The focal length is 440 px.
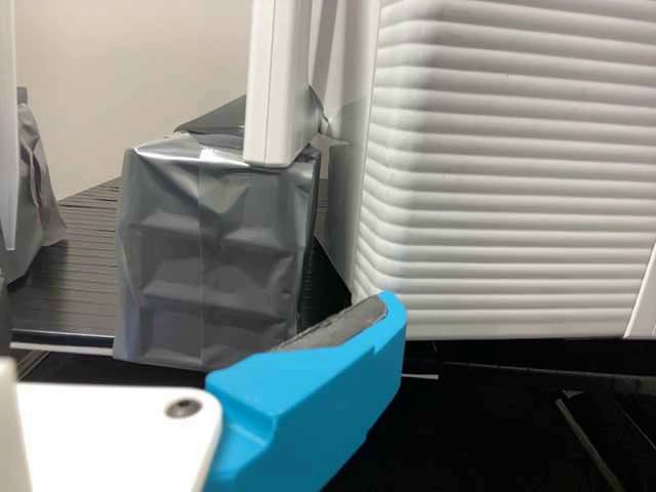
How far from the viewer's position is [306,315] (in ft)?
0.844

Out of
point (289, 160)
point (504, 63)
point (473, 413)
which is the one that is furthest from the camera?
point (473, 413)

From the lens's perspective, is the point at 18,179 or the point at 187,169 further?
the point at 18,179

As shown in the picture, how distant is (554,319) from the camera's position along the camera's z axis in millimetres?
203

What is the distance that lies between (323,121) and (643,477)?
27.8 centimetres

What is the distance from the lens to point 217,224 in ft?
0.669

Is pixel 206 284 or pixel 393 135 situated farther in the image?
pixel 206 284

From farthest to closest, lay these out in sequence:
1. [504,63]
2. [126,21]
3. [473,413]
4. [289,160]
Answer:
[126,21], [473,413], [289,160], [504,63]

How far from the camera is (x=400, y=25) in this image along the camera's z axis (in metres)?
0.168

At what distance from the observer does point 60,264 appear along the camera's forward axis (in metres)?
0.352

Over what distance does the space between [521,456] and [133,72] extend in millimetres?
686

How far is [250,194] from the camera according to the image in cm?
19.8

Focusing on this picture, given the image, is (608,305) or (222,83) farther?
(222,83)

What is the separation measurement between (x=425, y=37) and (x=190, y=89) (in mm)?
588

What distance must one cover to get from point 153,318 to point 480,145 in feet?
0.563

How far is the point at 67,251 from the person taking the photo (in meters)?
0.377

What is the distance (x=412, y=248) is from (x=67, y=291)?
25.0 centimetres

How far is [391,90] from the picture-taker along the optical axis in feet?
0.580

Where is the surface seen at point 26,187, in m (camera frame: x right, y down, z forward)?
(-0.210, -0.042, 0.315)

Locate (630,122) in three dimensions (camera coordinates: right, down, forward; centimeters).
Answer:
(11.7, -4.8, 17.5)

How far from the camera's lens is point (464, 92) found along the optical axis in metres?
0.168

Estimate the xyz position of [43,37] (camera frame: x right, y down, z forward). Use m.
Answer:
(-0.420, -0.311, 0.669)

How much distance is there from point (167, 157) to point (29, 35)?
26.16 inches
